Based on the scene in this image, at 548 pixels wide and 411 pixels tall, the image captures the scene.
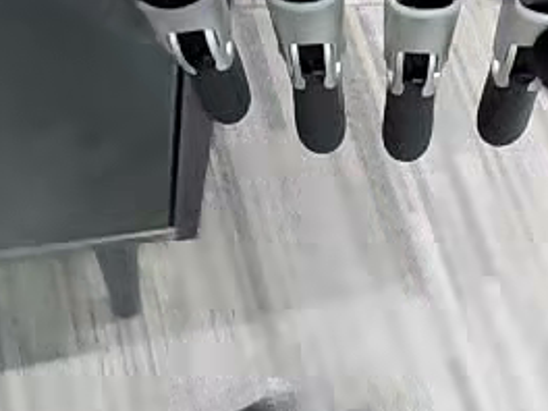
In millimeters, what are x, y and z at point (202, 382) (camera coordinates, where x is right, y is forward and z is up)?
(-67, 647, -174)

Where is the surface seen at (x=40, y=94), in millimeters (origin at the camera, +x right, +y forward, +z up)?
(-95, 298, 45)

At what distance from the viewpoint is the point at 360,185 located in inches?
30.72

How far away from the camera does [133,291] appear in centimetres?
67.4

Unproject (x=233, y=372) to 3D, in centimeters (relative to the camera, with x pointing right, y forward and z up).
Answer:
(-3.8, 65.6, -16.8)

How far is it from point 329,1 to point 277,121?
655 millimetres

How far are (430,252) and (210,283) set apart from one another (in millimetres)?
261

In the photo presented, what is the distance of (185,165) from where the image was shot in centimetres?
37.4

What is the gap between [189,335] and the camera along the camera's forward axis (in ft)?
2.18

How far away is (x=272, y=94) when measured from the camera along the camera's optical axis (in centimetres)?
81.0

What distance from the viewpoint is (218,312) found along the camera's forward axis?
680 millimetres

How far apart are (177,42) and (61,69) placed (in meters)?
0.16

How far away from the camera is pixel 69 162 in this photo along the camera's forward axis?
0.35m

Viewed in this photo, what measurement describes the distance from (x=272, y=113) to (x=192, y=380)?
1.079ft

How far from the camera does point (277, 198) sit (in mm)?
751

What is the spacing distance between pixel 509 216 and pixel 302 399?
14.20 inches

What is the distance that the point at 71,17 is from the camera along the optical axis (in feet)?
0.85

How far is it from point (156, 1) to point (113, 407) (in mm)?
565
